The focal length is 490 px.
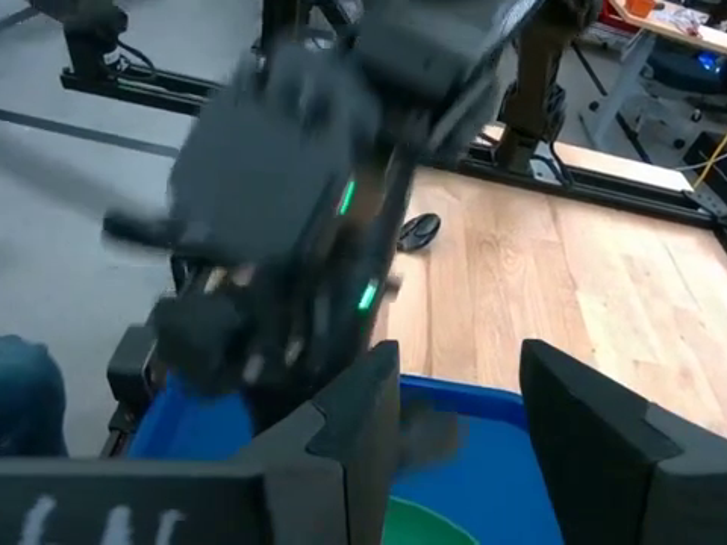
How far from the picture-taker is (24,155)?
195.3 centimetres

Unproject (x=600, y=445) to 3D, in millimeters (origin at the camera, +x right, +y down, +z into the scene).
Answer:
(34, 25, 66)

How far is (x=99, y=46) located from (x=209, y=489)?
2.574 feet

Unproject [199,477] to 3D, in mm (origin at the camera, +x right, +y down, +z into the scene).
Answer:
(-12, 15, 36)

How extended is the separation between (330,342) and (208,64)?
110.57 inches

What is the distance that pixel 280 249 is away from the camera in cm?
17.3

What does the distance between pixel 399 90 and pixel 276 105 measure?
79 mm

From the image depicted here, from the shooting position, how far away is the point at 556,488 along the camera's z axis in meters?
0.083

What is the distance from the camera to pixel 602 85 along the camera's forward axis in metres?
3.579

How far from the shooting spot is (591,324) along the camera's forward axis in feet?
1.800

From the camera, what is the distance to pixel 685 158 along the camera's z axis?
2922mm

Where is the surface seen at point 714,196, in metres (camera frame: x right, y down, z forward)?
(2.119, -0.464, 2.753)

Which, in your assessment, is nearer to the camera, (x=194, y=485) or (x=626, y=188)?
(x=194, y=485)

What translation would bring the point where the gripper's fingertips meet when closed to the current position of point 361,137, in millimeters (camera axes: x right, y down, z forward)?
(-22, -76, 100)

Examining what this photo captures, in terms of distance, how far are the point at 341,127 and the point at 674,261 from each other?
670 millimetres

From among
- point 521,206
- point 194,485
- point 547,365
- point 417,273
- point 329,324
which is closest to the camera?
point 194,485

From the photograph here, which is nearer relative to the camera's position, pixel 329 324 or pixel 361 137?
pixel 361 137

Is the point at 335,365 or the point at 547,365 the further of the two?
the point at 335,365

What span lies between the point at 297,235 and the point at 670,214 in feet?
2.537

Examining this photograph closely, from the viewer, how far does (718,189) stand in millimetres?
2765

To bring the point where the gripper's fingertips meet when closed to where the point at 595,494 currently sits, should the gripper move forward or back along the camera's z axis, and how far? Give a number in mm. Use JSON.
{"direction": "back", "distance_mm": 39}

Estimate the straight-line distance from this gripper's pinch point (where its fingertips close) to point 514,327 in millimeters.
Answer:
444

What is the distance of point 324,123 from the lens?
0.593ft

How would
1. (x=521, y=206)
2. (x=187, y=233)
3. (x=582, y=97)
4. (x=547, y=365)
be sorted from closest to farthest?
(x=547, y=365) < (x=187, y=233) < (x=521, y=206) < (x=582, y=97)

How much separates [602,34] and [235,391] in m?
5.042

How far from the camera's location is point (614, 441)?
0.204ft

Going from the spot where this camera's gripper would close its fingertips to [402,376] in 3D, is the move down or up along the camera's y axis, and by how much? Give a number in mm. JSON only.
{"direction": "down", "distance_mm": 74}
